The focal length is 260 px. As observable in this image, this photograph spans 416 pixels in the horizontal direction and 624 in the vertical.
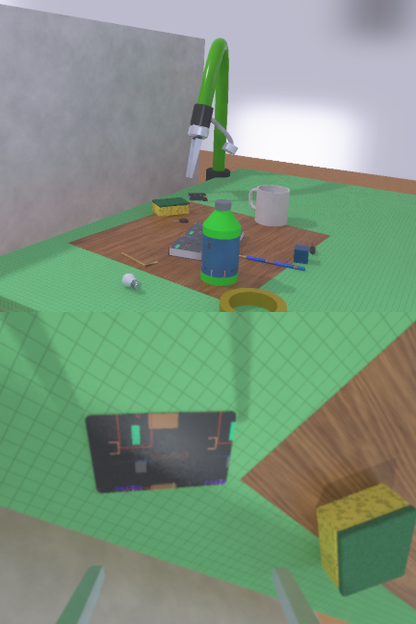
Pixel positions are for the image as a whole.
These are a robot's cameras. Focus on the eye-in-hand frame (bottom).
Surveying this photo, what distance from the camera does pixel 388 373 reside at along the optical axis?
16.6 centimetres

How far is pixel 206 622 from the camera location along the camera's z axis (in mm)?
484

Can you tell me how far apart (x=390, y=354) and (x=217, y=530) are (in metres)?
0.160

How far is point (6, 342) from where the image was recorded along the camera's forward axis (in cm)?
10.7

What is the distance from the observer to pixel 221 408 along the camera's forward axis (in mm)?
152

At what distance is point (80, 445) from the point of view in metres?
0.143

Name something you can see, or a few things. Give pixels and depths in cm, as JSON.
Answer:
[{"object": "card", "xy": [160, 449], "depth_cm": 15.7}, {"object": "sponge", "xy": [366, 538], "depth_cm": 20.3}]

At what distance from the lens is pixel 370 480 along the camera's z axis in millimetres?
218

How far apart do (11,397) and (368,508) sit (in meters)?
0.240

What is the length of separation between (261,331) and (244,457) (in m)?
0.077

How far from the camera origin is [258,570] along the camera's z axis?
0.255 metres

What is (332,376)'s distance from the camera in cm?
15.8

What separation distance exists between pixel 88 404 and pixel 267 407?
0.102 metres

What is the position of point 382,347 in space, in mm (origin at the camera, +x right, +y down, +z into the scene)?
(99, -69, 155)

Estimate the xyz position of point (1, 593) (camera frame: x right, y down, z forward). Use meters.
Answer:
(-0.242, 0.146, 0.297)
